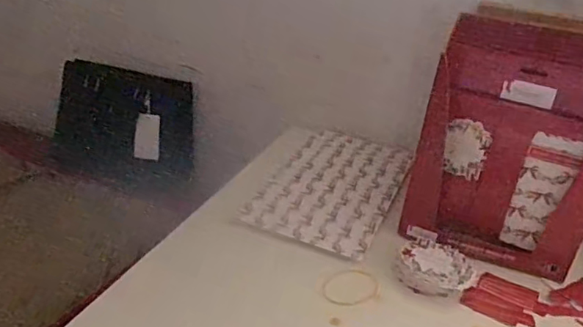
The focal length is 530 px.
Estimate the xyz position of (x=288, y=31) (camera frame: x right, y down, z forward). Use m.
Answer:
(-0.006, -0.226, 0.897)

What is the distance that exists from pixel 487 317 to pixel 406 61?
0.462 m

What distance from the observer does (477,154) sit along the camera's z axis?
622mm

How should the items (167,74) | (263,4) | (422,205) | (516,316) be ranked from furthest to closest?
(167,74) → (263,4) → (422,205) → (516,316)

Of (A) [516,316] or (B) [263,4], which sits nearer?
(A) [516,316]

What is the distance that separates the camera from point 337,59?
910mm

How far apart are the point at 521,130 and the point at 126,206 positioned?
27.94 inches

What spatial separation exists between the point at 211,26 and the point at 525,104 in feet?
1.870

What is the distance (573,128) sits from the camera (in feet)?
1.873

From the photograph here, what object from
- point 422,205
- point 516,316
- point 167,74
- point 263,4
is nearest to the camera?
point 516,316

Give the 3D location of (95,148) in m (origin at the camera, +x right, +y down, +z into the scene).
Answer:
(-0.349, -0.027, 0.938)

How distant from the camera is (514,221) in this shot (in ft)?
2.069

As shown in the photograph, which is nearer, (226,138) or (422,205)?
(422,205)

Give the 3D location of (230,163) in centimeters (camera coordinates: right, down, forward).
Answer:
(-12.1, -0.1, 105.0)

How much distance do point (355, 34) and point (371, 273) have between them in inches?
17.57

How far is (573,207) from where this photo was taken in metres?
0.588

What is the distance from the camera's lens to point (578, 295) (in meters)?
0.604

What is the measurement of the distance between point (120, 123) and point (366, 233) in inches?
20.70

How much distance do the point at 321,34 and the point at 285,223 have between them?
14.81 inches

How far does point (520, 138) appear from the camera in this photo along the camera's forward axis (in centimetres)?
59.9

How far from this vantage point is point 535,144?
591mm

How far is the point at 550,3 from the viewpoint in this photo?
2.450 ft
